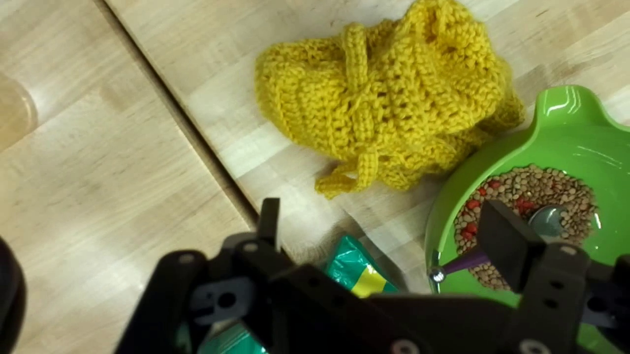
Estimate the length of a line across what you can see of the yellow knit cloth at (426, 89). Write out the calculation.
True span ≈ 15.7 cm
Opposite edges: (284, 134), (507, 65)
Apparent span = √((507 - 284)² + (134 - 65)²) = 233 px
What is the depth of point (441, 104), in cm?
21.9
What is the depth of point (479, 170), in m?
0.231
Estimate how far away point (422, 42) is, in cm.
22.5
